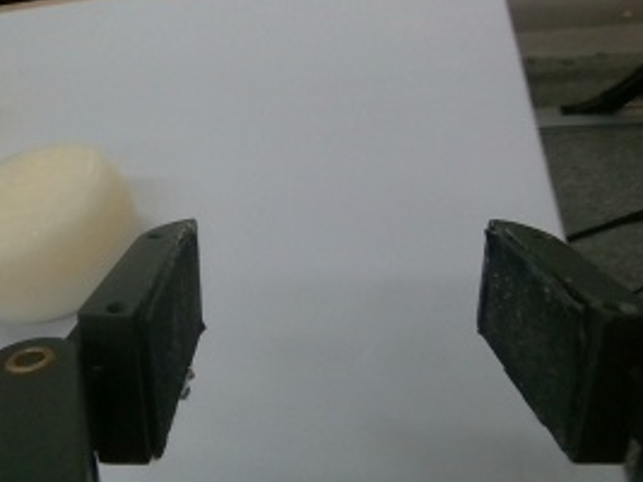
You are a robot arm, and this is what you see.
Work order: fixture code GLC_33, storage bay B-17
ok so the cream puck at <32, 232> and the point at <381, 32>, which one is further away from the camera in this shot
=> point at <381, 32>
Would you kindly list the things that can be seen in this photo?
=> There is a rounded cream object, a white tabletop, two dark gripper fingers, and some dark cables over a grey floor.
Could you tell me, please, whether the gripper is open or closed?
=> It is open.
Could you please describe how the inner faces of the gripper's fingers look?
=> They are dark and look rough, with small pale specks and scuffs.
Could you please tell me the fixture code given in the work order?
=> GLC_33
